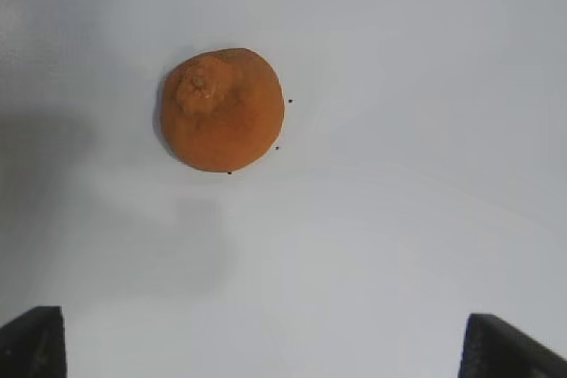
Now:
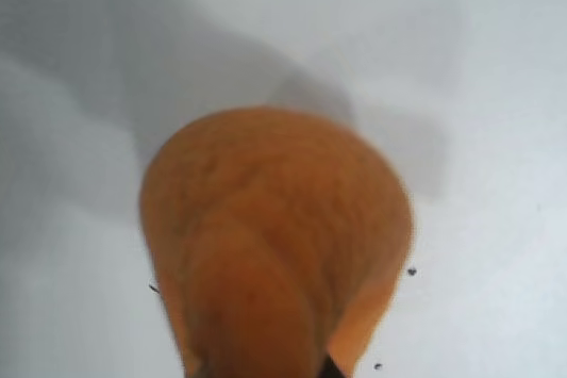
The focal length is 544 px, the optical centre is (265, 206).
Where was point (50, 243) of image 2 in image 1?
[37, 79]
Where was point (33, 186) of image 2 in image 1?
[24, 37]
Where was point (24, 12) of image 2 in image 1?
out of view
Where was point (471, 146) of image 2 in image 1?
out of view
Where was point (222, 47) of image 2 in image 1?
out of view
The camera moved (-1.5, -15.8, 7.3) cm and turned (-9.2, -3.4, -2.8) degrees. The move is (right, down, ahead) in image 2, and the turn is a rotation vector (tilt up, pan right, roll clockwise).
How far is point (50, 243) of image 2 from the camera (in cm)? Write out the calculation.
Match in image 1: (37, 79)
Lens distortion: small
Without the rotation = (37, 79) rotated by (9.2, 3.4, 2.8) degrees = (72, -24)
Shift in y = -24 - 243 = -267 px
Pixels from centre = -24 - 206 = -230 px
Depth = (focal length × move down - pixels from centre × move ahead) / shift = (544 × (-15.8) - (-230) × 7.3) / (-267) = (-8595.2 - (-1679)) / (-267) = -6916.2 / (-267) = 25.9 cm
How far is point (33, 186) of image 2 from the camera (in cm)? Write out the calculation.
Match in image 1: (24, 37)
Lens distortion: small
Without the rotation = (24, 37) rotated by (9.2, 3.4, 2.8) degrees = (58, -71)
Shift in y = -71 - 186 = -257 px
Pixels from centre = -71 - 206 = -277 px
Depth = (focal length × move down - pixels from centre × move ahead) / shift = (544 × (-15.8) - (-277) × 7.3) / (-257) = (-8595.2 - (-2022.1)) / (-257) = -6573.1 / (-257) = 25.6 cm
